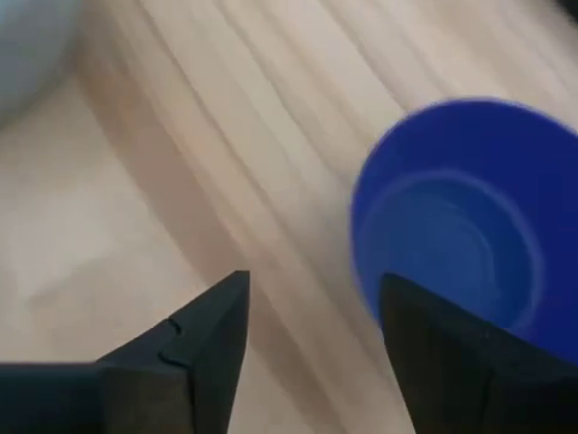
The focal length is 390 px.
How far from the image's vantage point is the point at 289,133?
206 mm

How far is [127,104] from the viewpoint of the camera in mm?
201

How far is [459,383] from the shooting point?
0.07 meters

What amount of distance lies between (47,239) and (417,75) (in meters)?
0.21

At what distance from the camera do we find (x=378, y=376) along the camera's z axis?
6.98 inches

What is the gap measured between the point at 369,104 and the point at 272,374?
14.7 cm

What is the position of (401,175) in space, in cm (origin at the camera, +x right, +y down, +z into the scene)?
(5.5, -2.0, 19.2)

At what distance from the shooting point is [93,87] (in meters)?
0.20

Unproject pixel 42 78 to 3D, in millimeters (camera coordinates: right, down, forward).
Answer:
(-127, -71, 199)

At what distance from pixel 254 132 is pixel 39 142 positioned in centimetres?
10.7

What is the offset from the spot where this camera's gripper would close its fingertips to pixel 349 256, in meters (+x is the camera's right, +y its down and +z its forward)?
(0.020, 0.000, 0.081)

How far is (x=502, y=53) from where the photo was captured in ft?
0.76

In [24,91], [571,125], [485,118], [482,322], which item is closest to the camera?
[482,322]

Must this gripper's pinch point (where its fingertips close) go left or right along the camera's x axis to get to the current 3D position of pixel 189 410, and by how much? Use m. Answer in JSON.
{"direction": "left", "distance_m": 0.024}

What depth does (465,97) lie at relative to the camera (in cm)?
22.2

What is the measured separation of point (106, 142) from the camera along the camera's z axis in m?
0.19

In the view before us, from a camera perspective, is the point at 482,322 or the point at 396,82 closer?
the point at 482,322

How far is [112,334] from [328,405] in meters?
0.10

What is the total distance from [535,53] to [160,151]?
226 mm

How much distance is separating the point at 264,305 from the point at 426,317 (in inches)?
4.41

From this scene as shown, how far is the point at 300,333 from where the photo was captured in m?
0.18

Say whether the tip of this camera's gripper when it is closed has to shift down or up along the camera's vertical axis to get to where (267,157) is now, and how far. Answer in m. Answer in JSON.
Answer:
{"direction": "up", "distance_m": 0.050}

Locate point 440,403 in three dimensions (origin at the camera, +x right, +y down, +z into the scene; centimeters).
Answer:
(2.8, 3.5, 7.3)

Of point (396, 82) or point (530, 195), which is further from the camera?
point (396, 82)

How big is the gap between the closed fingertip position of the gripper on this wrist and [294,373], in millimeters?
83

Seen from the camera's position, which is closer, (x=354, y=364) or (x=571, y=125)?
(x=354, y=364)

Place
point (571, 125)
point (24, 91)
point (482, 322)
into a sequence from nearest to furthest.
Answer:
point (482, 322) < point (24, 91) < point (571, 125)
